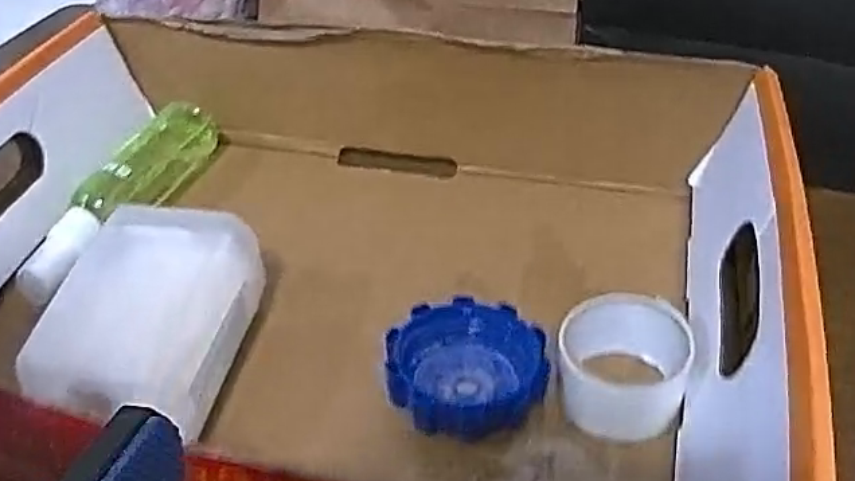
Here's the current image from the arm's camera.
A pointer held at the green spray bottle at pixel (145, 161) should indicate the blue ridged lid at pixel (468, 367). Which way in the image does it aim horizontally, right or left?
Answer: Right.
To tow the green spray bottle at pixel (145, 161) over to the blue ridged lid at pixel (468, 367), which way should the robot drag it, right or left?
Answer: Right.
